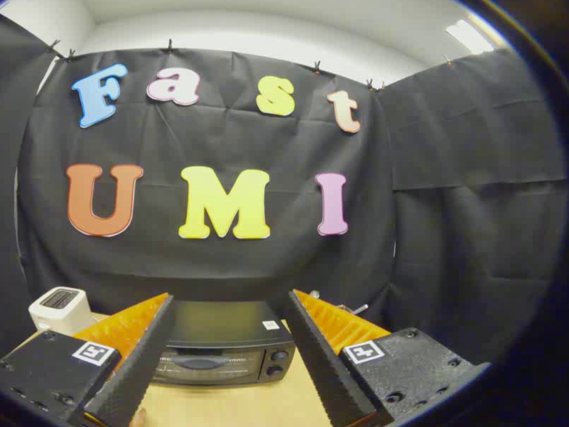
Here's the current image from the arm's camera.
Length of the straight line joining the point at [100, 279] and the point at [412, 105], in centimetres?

179.1 cm

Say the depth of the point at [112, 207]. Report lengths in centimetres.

65.0 cm

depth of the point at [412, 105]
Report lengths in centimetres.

107.6 cm

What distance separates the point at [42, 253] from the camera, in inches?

19.5 in

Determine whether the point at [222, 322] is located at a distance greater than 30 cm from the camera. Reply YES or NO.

YES

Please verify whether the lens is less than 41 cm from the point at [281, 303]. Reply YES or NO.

NO

